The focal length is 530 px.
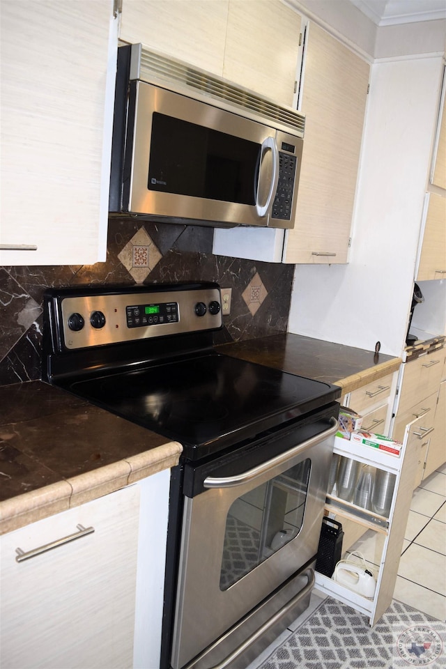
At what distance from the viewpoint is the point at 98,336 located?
1.61 m

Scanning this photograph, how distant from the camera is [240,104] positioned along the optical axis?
5.09 feet

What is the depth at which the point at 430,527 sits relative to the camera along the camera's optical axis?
8.54 ft

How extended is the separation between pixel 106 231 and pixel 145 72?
384mm

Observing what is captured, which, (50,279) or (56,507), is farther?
(50,279)

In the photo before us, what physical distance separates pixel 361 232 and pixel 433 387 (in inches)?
38.1

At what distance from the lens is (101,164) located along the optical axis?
1237mm

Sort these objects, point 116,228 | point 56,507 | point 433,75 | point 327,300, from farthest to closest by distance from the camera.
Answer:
point 327,300, point 433,75, point 116,228, point 56,507

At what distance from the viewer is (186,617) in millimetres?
1329

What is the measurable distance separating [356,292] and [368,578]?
4.03 ft

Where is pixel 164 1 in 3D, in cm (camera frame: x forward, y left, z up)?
(132, 15, 83)

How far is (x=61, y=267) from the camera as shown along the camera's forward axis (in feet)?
5.13

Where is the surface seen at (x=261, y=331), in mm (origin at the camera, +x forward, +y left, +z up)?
(2516, -183, 15)

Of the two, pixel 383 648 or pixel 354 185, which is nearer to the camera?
pixel 383 648

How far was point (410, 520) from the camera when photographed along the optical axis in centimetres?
265

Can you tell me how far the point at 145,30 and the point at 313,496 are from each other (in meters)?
1.47

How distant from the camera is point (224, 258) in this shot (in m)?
2.18

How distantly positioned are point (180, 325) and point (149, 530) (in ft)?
2.71

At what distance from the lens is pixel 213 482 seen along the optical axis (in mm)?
1270

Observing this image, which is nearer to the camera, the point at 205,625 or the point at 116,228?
the point at 205,625

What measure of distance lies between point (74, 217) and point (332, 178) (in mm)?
1328

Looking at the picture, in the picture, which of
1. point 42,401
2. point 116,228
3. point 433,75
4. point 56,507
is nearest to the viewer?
point 56,507

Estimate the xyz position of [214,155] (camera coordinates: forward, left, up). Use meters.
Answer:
(1.51, 0.02, 0.51)
